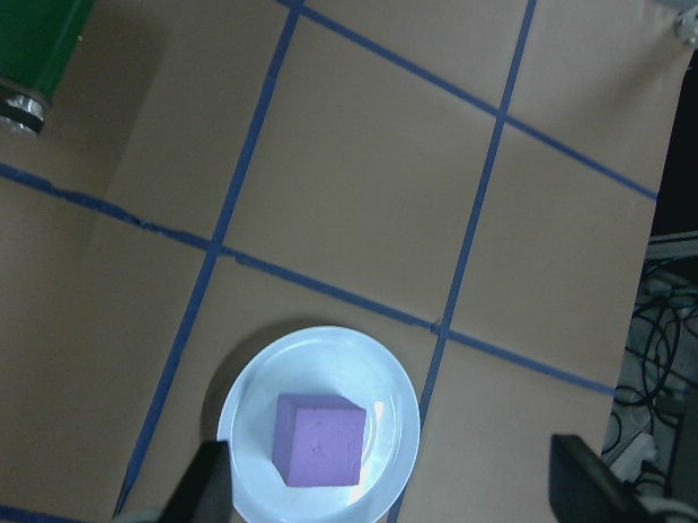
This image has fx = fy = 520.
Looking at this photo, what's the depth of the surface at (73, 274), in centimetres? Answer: 41.8 cm
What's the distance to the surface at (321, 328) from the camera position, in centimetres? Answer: 46.5 cm
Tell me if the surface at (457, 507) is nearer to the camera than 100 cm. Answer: yes
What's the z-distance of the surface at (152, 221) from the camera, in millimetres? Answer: 435 mm
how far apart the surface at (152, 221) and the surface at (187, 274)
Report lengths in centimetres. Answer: 5.2 cm
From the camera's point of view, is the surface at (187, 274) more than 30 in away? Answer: no
